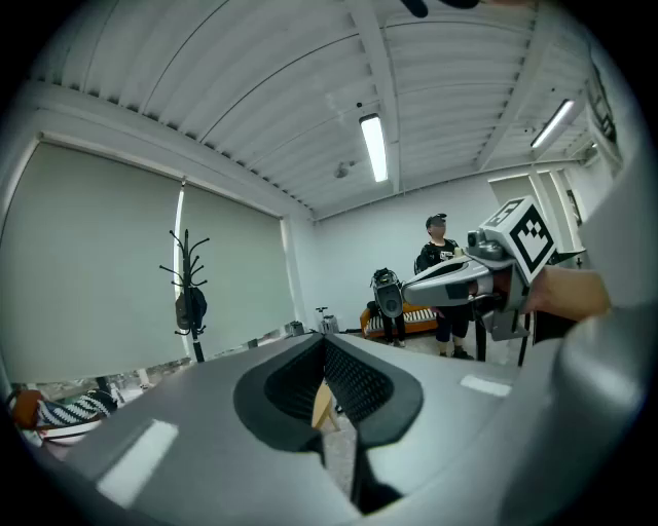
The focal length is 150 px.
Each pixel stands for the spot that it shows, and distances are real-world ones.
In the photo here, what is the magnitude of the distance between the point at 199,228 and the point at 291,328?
188.0 centimetres

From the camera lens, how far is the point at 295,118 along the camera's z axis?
1.234 metres

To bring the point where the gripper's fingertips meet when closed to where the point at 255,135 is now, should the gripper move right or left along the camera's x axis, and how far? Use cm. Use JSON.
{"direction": "left", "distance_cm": 75.0}

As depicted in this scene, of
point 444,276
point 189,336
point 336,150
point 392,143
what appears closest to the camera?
point 444,276

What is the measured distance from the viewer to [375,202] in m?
3.056

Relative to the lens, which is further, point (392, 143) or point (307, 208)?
point (307, 208)

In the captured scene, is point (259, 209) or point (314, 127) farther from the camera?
point (259, 209)

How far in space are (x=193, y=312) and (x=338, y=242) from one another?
2864 mm

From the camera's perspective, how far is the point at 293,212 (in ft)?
9.095

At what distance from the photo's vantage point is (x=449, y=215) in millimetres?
2469

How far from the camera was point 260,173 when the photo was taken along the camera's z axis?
6.348ft

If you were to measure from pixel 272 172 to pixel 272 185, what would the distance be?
31.5 cm

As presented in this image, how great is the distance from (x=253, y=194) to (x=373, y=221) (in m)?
2.285

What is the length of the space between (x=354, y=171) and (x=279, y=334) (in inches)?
116.00

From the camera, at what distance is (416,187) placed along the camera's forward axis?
101.68 inches

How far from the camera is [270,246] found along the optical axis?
239.6cm

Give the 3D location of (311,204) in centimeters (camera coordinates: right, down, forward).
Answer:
(-28.9, -115.0, 314.6)

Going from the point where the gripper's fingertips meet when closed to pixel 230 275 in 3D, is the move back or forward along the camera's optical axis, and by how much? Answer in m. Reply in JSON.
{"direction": "forward", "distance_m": 1.536}

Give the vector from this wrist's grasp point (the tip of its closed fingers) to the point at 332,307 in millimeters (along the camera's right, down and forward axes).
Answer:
(162, 1001, 3177)

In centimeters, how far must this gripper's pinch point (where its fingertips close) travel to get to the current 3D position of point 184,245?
124.0

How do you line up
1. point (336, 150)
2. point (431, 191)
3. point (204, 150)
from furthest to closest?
point (431, 191) → point (336, 150) → point (204, 150)

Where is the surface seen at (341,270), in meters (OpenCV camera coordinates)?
(0.361, 0.238, 3.262)

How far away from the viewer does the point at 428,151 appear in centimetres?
185.5

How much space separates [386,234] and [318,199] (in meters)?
1.525

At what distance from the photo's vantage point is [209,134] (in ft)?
3.618

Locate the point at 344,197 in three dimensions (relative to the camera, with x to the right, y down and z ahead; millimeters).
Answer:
(417, -1282, 3065)

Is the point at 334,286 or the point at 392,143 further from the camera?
the point at 334,286
